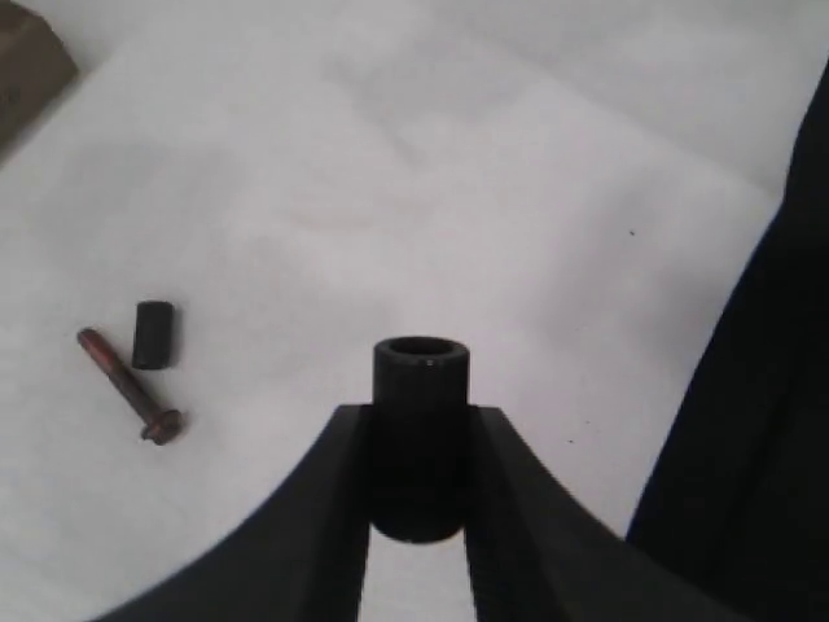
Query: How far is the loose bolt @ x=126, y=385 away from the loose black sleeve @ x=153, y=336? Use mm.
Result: about 27 mm
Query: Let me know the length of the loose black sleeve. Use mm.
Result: about 34 mm
